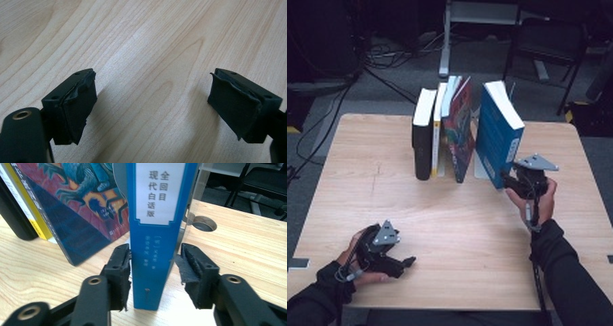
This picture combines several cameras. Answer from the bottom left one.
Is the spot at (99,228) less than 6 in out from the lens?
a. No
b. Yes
a

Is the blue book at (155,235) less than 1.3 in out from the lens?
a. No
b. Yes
a

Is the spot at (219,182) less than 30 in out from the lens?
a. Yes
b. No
b

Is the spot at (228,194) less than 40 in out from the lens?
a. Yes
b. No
b

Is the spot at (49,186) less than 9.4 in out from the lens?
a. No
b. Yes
b

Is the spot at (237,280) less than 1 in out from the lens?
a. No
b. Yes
a

